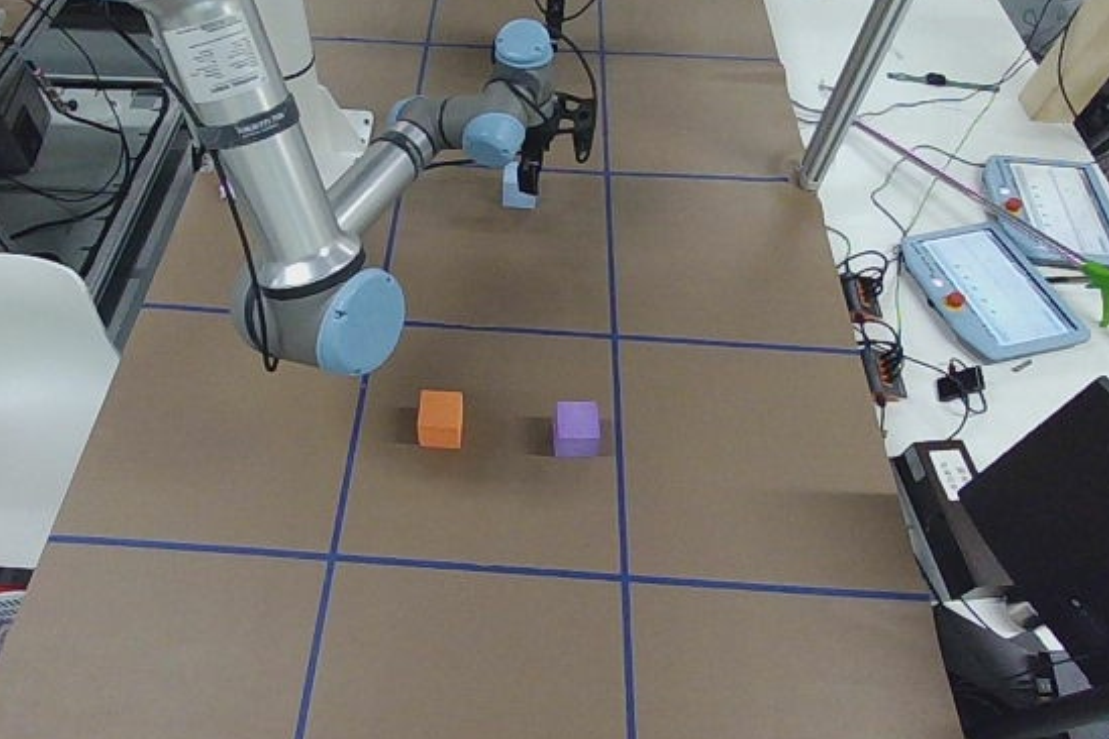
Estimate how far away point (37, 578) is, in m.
0.999
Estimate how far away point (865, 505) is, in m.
1.063
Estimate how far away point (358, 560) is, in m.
1.016
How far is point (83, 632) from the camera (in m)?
0.961
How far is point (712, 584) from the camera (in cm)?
99.9
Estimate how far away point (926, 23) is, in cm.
194.9
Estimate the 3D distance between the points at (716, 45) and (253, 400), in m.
1.307
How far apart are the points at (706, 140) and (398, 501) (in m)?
0.973
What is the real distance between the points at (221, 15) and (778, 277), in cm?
101.8
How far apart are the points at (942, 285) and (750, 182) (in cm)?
39.8
